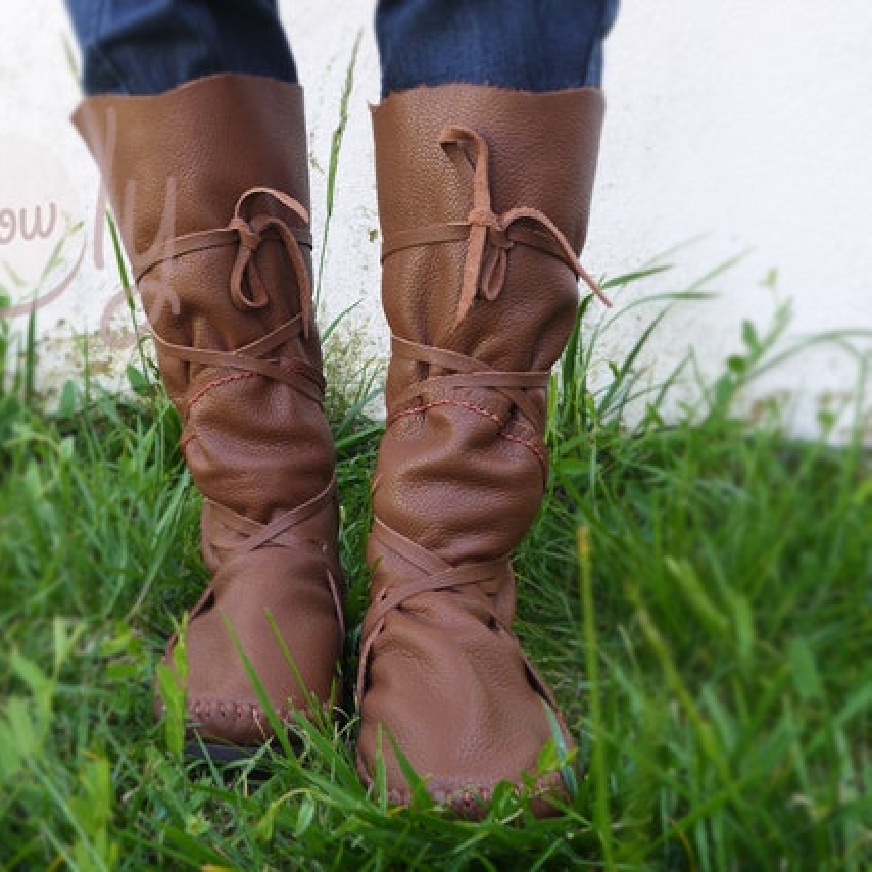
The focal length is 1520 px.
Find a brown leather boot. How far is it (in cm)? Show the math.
Position in the image: (468, 427)
Opposite edges: (444, 801), (493, 90)
Size in the image = √((493 − 444)² + (801 − 90)²) = 713 px
True size ≈ 39.0 cm
Distance from the camera = focal length × true size / size in the image = 1520 × 39.0 / 713 = 83.1 cm
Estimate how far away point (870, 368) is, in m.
0.478
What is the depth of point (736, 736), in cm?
49.7
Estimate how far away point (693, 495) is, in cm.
50.6
